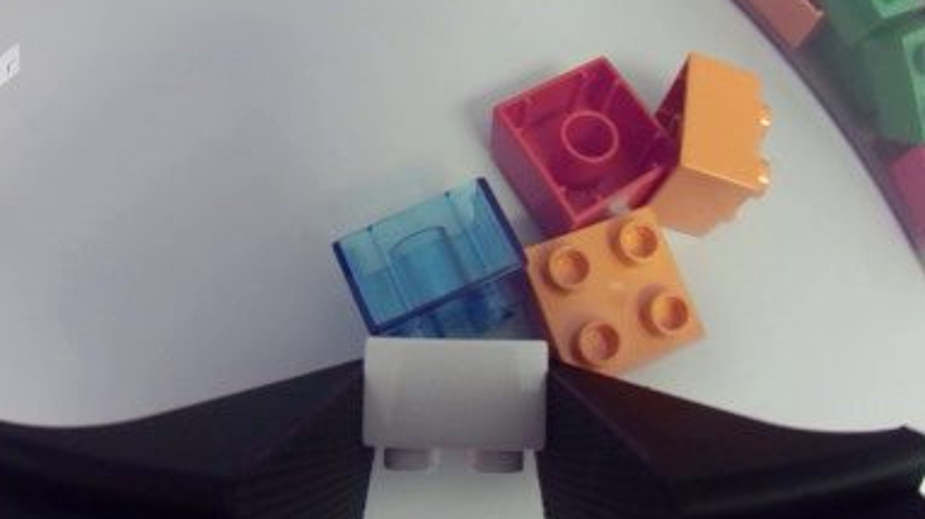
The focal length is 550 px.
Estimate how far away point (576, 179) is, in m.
0.122
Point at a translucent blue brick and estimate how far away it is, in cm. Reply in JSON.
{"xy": [431, 264], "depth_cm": 10.2}
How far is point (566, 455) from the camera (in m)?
0.075
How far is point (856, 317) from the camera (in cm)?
12.5
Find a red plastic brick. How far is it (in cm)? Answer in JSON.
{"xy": [583, 146], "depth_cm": 12.5}
